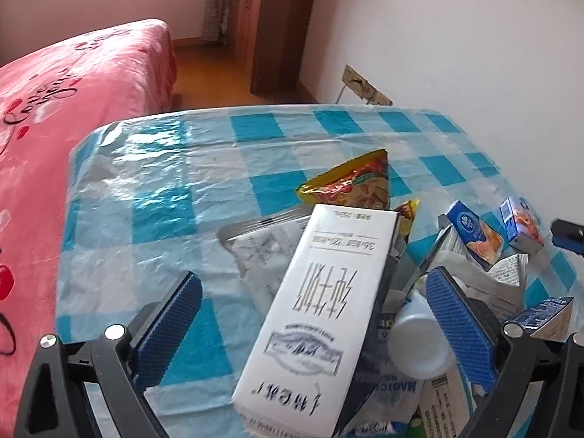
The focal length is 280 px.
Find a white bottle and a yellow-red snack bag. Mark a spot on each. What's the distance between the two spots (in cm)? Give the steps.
White bottle: pixel (416, 343), depth ~ 11.3 cm
Yellow-red snack bag: pixel (354, 183), depth ~ 21.0 cm
Gap across the image ~ 8.2 cm
Depth gap = 21.0 - 11.3 = 9.7 cm
Total distance = sqrt(gap across the image**2 + depth gap**2) = sqrt(8.2**2 + 9.7**2) = 12.7 cm
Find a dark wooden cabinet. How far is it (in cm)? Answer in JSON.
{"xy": [276, 20], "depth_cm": 128.3}
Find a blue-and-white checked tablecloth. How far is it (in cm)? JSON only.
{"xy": [181, 179], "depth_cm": 23.9}
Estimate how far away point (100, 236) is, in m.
0.176
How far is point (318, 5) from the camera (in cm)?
123.6
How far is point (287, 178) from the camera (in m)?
0.271
